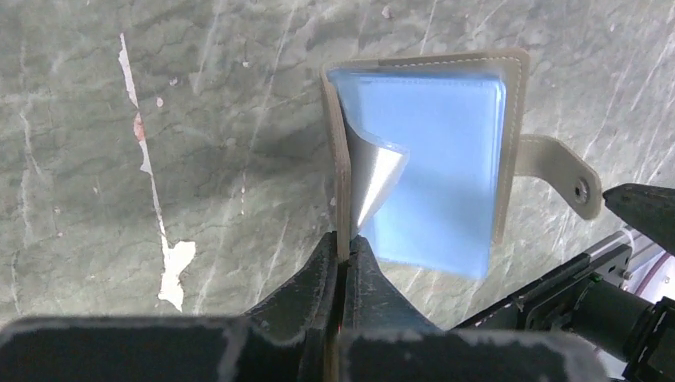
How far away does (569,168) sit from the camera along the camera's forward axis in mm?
165

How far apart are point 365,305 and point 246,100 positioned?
12.2cm

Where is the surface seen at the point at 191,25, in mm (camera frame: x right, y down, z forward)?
(-53, -61, 162)

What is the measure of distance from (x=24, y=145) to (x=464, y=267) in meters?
0.171

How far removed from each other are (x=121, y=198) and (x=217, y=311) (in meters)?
0.071

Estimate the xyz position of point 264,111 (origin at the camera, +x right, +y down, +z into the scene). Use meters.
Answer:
(-0.031, -0.034, 0.188)

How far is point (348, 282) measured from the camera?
0.099 m

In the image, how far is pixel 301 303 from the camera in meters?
0.087

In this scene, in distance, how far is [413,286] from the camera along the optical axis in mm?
282

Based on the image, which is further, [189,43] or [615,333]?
[615,333]

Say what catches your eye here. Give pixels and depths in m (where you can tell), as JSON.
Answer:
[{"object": "clear sleeve", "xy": [381, 175]}, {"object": "strap", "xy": [556, 173], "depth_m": 0.171}]

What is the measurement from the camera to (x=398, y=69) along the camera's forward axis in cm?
16.2

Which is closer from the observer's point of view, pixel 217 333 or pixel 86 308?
pixel 217 333

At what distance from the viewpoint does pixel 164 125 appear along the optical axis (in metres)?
0.168

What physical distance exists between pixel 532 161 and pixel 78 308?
194 mm

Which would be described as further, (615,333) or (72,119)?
(615,333)

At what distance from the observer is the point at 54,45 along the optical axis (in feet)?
0.468

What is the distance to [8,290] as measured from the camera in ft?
0.518
